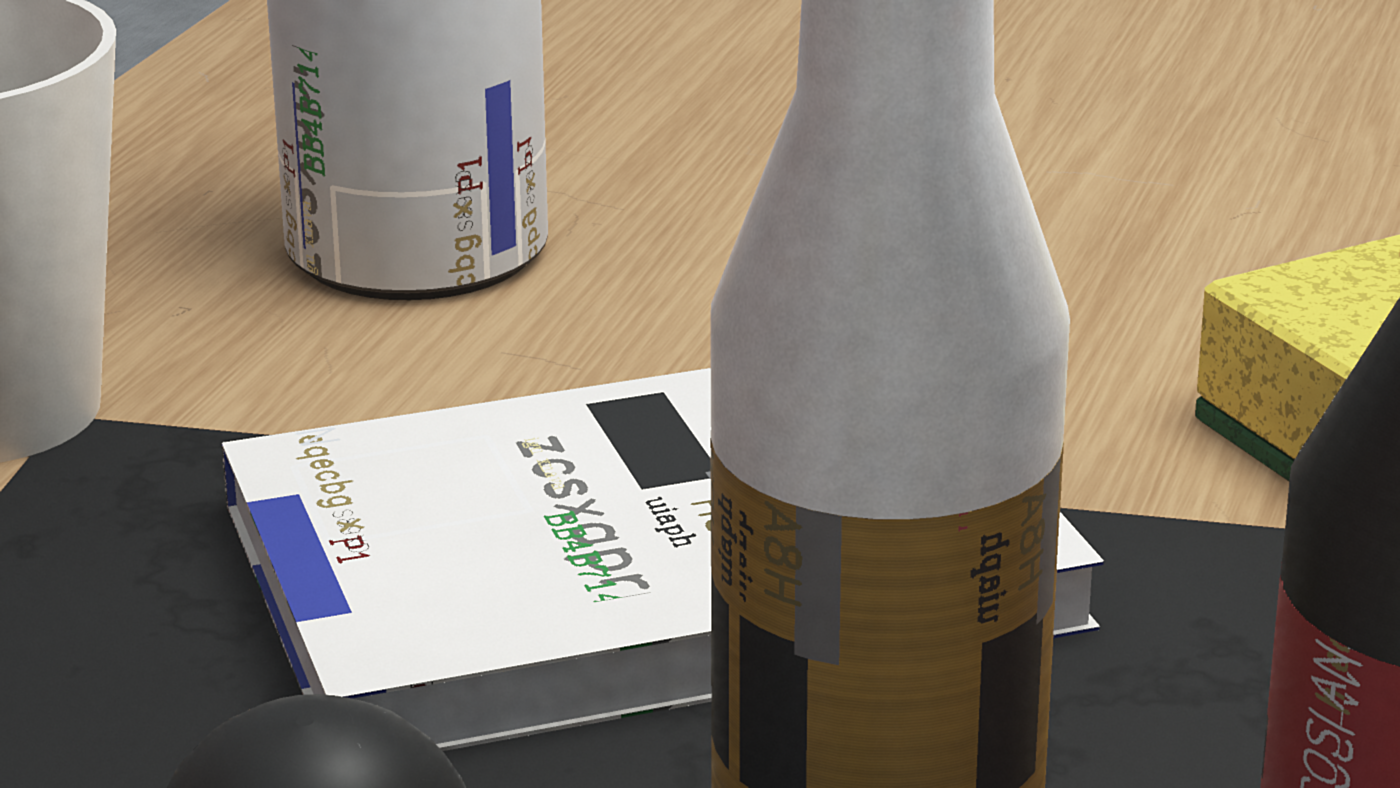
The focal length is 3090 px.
The surface at 1154,645 farther than the surface at 984,38 by? Use a full sentence. The distance from the camera to the surface at 1154,645 exceeds that to the surface at 984,38 by 0.197 m.
Say the depth of the surface at 1381,581. Use a full sentence. Along the camera's viewing axis, the surface at 1381,581 is 0.475 m out.
Pick the nearer of the surface at 82,339 and the surface at 722,27. Use a full sentence. Between the surface at 722,27 and the surface at 82,339, the nearer to the camera turns out to be the surface at 82,339.
What's the depth to the surface at 965,138? Use a full sentence. By my estimate, the surface at 965,138 is 0.489 m from the camera.
does the camera sit more than 0.7 m from the surface at 1387,459
Answer yes or no. no
